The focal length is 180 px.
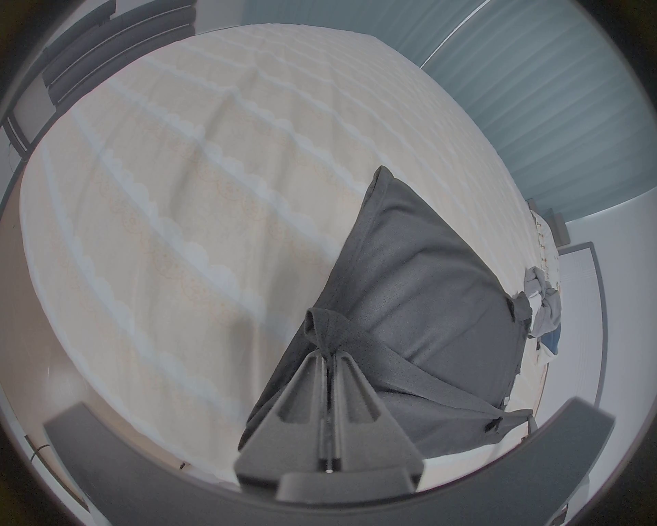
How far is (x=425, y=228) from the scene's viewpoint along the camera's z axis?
0.629ft

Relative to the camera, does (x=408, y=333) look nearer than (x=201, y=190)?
No

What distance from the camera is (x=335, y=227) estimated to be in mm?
161

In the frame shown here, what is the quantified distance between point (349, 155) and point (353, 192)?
5.2cm

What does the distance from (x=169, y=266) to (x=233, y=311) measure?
60 mm

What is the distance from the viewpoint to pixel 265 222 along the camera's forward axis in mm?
138

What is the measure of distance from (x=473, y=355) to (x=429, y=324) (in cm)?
12.5

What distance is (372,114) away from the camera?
0.23 metres

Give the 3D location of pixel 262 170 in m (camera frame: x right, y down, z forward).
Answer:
(-0.059, -0.084, 0.145)

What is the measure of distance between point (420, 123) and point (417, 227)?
0.29m

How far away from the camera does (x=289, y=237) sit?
143 mm

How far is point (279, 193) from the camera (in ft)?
0.48

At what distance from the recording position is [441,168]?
267 millimetres

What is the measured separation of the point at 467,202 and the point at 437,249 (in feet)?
0.65

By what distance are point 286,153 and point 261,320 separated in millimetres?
155

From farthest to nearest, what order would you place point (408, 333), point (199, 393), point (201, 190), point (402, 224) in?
point (402, 224) → point (408, 333) → point (201, 190) → point (199, 393)

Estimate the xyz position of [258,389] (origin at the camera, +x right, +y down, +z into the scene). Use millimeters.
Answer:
(-52, 94, 110)

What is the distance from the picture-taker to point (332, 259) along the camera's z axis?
0.15 meters

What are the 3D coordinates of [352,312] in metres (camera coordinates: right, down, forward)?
(0.020, 0.041, 0.144)

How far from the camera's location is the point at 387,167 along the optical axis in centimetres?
19.8

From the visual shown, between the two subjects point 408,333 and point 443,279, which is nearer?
point 408,333

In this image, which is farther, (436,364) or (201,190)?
(436,364)

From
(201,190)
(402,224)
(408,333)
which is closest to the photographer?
(201,190)
